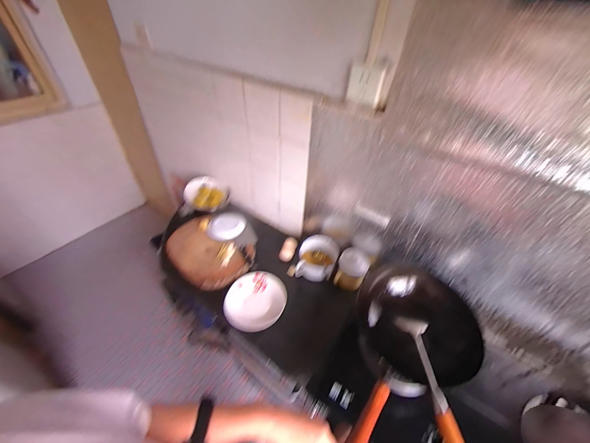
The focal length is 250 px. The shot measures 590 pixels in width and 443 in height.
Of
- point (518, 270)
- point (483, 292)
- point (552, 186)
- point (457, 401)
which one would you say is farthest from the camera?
point (457, 401)

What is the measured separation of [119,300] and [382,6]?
6.305 feet

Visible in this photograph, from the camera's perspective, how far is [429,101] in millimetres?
562

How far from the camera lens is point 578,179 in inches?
18.73

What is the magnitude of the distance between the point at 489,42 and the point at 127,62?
131.2 centimetres

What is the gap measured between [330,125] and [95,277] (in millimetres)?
2148

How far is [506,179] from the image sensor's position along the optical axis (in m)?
0.544

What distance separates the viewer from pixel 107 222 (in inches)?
80.38

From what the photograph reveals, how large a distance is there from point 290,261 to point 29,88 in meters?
1.888

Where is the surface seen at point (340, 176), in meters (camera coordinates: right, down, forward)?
(0.146, -0.145, 0.813)

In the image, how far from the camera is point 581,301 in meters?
0.588

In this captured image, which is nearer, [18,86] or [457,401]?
[457,401]

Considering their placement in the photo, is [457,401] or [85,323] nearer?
[457,401]

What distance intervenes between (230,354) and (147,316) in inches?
22.96

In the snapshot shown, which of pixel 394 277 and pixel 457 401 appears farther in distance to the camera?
pixel 457 401

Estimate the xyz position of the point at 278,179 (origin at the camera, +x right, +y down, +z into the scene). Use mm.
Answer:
(-65, -162, 978)

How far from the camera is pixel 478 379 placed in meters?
0.869

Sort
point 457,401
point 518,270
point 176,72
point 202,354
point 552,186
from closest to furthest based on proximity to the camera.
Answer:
point 552,186 → point 518,270 → point 457,401 → point 176,72 → point 202,354

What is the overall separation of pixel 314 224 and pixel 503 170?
611mm

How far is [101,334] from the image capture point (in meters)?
1.447

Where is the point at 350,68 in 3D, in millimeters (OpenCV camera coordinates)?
(133, -370, 604)

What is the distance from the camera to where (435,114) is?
56.3cm

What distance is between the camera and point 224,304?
80.2cm
